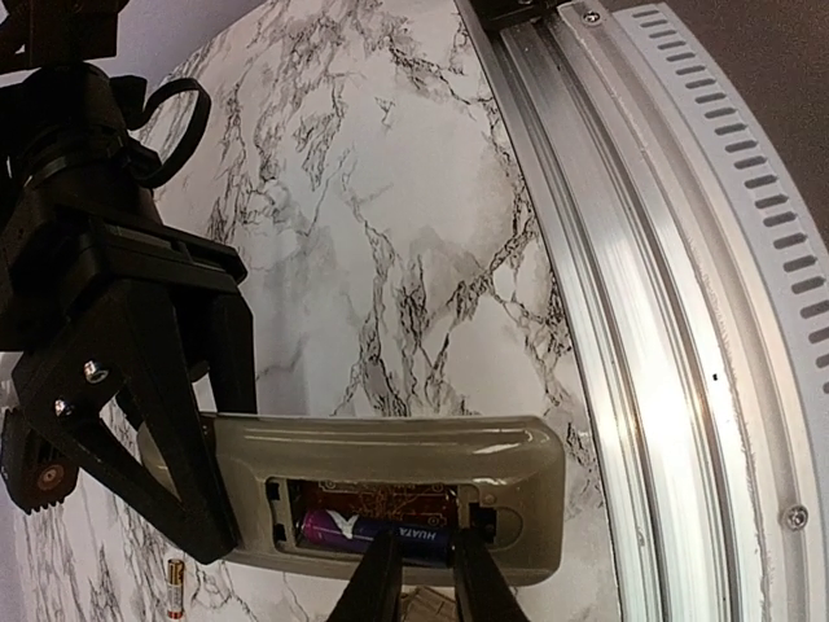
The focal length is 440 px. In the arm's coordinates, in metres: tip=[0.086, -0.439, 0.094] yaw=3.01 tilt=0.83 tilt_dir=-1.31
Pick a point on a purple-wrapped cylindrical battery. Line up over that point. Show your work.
Purple-wrapped cylindrical battery: at (424, 544)
Where the gripper would land: (436, 543)
Gap right in the picture ≈ -0.003 m
Gap up in the picture ≈ 0.000 m
Picture right, in the arm's axes = (cos(yaw), sin(yaw)) = (cos(3.01), sin(3.01)) = (-0.991, 0.131)
Picture up, in the arm's axes = (-sin(yaw), cos(yaw)) = (-0.131, -0.991)
Move = gap right × picture right + gap up × picture up = -0.003 × (-0.991, 0.131) + 0.000 × (-0.131, -0.991) = (0.003, 0.000) m
New position = tip + move = (0.086, -0.439) + (0.003, 0.000) = (0.089, -0.439) m
Length of the move = √(0.003² + 0.000²) = 0.003 m
Already lined up (within 0.02 m)? 0.003 < 0.02, so yes
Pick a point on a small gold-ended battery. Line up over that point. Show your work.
Small gold-ended battery: at (176, 564)
Where the gripper would land: (436, 543)
Gap right in the picture ≈ -0.214 m
Gap up in the picture ≈ -0.056 m
Picture right, in the arm's axes = (cos(yaw), sin(yaw)) = (cos(3.01), sin(3.01)) = (-0.991, 0.131)
Picture up, in the arm's axes = (-sin(yaw), cos(yaw)) = (-0.131, -0.991)
Move = gap right × picture right + gap up × picture up = -0.214 × (-0.991, 0.131) + (-0.056) × (-0.131, -0.991) = (0.219, 0.027) m
New position = tip + move = (0.086, -0.439) + (0.219, 0.027) = (0.305, -0.412) m
Length of the move = √(0.219² + 0.027²) = 0.221 m
Already lined up (within 0.02 m)? 0.221 ≥ 0.02, so no
